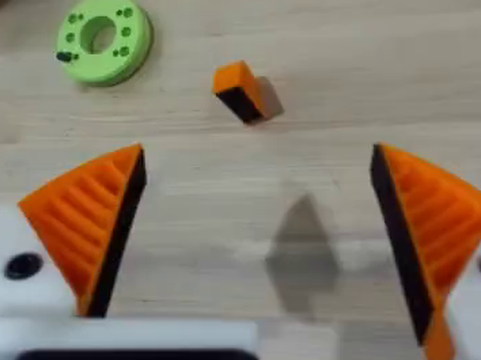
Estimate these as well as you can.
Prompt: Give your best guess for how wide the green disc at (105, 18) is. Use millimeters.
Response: 88 millimeters.

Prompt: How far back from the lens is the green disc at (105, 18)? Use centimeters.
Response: 46.2 centimeters.

